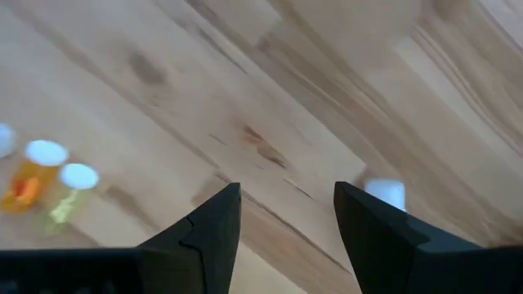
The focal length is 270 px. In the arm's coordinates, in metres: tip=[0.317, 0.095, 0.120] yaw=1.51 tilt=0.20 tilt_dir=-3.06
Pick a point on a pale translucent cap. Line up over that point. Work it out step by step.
Pale translucent cap: at (46, 152)
Going straight down, the gripper lands at: (282, 145)
Error right in the image ≈ -0.197 m
Error up in the image ≈ -0.004 m
Image right, in the arm's axes = (cos(yaw), sin(yaw)) = (cos(1.51), sin(1.51)) = (0.061, 0.998)
Image up, in the arm's axes = (-sin(yaw), cos(yaw)) = (-0.998, 0.061)
Move = error right × image right + error up × image up = -0.197 × (0.061, 0.998) + (-0.004) × (-0.998, 0.061) = (-0.008, -0.197) m
Target = tip + move = (0.317, 0.095) + (-0.008, -0.197) = (0.309, -0.102) m
Distance to move = √((-0.008)² + (-0.197)²) = 0.197 m
Lined up before the move (within 0.02 m)? 0.197 ≥ 0.02, so no
